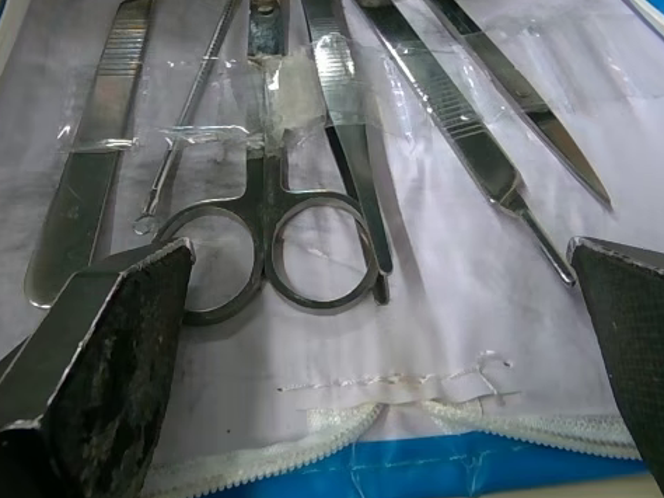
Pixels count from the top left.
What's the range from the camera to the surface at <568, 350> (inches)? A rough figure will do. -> 3 inches
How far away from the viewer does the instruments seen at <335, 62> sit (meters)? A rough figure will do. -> 0.13 meters
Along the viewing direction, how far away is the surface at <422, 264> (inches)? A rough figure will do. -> 4 inches
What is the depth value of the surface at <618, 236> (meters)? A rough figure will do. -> 0.10 meters
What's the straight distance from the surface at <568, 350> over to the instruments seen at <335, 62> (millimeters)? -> 81 millimeters
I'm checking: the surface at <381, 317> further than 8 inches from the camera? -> No
